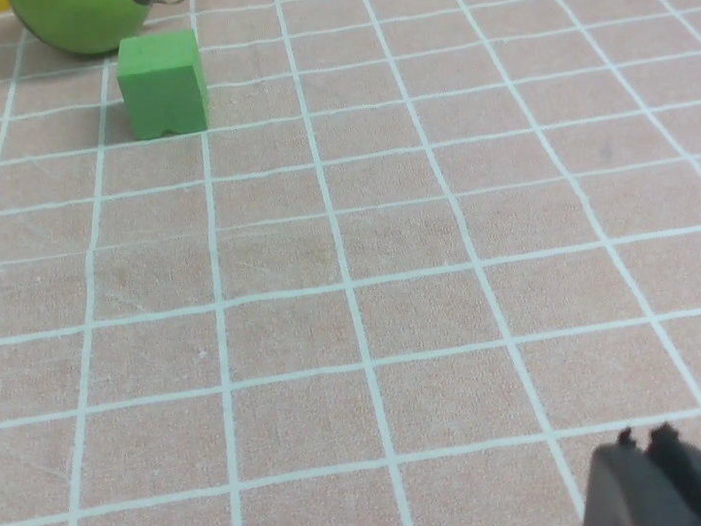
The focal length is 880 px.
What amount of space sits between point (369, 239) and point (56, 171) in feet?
0.497

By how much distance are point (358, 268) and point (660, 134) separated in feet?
0.482

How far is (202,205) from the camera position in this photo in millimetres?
366

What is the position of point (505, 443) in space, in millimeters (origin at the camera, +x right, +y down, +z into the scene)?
(47, 55, 268)

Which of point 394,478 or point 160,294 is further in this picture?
point 160,294

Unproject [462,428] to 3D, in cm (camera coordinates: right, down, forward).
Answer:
(3.5, 5.1, 27.3)

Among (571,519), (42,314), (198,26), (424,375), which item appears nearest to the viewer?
(571,519)

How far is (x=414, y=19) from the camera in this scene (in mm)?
474

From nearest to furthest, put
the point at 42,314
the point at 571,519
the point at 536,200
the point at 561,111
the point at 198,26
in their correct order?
the point at 571,519 < the point at 42,314 < the point at 536,200 < the point at 561,111 < the point at 198,26

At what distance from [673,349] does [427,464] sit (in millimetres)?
91

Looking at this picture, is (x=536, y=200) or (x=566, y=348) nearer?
(x=566, y=348)

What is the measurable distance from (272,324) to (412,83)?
0.167 meters

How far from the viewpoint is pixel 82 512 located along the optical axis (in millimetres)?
258

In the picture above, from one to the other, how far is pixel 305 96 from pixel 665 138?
0.530 feet

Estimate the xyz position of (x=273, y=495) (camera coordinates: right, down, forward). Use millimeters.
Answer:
(-23, 69, 258)

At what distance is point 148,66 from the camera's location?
0.387 metres

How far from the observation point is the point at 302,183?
0.372m

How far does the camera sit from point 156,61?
390 mm

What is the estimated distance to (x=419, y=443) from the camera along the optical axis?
27.0cm

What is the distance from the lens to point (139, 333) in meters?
0.312

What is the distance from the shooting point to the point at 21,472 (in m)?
0.270

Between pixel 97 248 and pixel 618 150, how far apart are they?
217 mm

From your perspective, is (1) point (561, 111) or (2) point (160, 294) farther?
(1) point (561, 111)
